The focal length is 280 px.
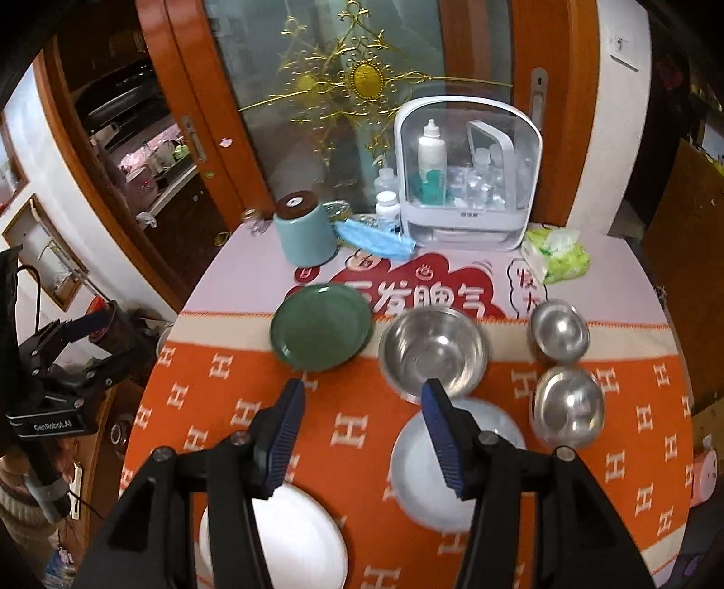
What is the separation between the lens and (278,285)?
556 mm

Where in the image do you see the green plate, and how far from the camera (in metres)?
(320, 332), 0.466 metres

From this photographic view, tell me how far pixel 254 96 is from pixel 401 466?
2.501 feet

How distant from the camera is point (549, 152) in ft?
1.398

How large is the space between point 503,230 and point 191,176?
1589 mm

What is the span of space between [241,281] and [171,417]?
334mm

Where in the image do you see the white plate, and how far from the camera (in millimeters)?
(275, 538), 266 millimeters

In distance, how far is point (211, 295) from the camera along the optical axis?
1.881 feet

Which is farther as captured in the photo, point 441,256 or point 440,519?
point 441,256

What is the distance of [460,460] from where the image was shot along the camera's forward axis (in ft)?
0.225

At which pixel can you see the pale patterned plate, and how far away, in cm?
[421,473], 30.8 cm

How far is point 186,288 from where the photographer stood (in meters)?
1.255

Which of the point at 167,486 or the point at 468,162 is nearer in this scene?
the point at 167,486

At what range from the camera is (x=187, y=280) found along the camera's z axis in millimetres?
1303

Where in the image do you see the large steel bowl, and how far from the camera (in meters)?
(432, 350), 0.417 meters

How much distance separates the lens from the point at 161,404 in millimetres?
421

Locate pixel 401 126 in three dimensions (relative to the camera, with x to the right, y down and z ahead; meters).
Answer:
(0.060, -0.291, 0.361)

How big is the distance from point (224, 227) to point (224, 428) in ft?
5.170

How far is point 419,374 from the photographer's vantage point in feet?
1.309

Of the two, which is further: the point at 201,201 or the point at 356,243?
the point at 201,201

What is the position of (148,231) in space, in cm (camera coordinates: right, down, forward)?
(-102.6, -38.0, 98.2)
